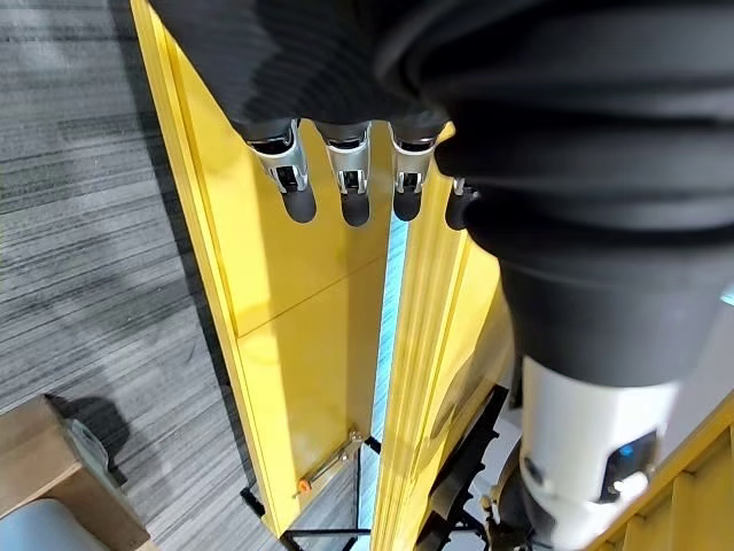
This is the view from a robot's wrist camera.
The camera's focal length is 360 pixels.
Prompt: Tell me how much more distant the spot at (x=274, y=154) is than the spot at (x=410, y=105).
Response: Around 4.7 centimeters.

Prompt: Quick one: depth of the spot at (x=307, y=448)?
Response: Around 104.8 centimeters.

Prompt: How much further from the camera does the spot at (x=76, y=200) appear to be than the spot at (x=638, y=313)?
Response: Around 50.0 centimeters.

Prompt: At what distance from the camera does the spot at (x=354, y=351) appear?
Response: Around 104.4 centimeters.

